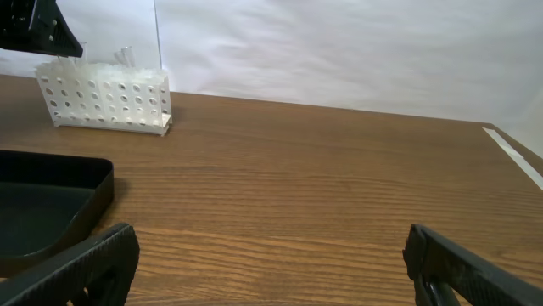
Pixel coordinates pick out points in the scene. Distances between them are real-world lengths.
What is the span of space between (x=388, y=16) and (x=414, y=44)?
0.081 metres

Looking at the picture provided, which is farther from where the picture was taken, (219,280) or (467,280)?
(219,280)

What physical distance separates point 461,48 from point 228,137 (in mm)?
492

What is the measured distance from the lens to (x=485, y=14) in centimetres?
51.4

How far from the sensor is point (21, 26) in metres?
0.304

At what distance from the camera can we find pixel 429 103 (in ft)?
2.029

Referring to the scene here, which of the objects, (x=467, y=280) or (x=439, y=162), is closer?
(x=467, y=280)

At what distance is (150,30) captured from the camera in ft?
1.796

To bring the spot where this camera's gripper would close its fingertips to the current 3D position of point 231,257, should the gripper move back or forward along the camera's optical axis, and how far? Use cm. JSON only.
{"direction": "forward", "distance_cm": 18.4}

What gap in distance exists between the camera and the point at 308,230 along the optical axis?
32.4cm

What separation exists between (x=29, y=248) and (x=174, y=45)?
0.435 meters

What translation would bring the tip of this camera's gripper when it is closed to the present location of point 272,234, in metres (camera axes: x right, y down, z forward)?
(0.003, 0.058, 0.214)

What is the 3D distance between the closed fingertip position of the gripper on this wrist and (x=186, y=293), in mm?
190

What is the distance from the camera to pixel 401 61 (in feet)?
1.862

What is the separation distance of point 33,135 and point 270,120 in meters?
0.387

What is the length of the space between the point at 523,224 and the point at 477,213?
0.189ft

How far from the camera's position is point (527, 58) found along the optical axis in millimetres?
558

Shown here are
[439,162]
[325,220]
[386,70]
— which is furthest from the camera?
[386,70]

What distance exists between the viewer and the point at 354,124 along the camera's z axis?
0.570m

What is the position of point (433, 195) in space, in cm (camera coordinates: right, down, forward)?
(23.7, 5.8, 40.1)

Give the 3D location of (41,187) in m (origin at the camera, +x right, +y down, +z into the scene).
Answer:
(-0.276, 0.038, 0.333)

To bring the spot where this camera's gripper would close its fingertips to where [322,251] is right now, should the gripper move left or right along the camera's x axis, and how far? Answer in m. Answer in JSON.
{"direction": "right", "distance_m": 0.057}

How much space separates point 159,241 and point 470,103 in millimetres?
683

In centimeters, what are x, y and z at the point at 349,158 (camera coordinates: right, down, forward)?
(13.3, 0.5, 46.4)

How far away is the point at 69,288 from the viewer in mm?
69

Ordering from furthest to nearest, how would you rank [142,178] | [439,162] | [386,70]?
[386,70] > [439,162] > [142,178]

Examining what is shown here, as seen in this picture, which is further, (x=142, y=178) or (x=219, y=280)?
(x=142, y=178)
